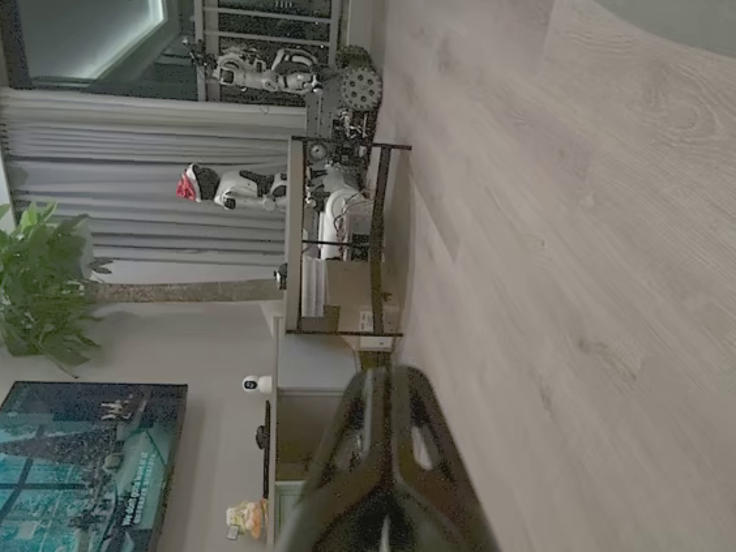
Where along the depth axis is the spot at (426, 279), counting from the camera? Maybe 85 in.
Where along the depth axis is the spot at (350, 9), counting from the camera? Maybe 140 in.
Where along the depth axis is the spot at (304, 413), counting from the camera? Maybe 94 in.
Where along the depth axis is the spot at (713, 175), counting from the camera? Maybe 28 in.
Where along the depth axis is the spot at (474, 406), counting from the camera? Maybe 63 in.
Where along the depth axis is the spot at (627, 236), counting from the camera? Maybe 36 in.
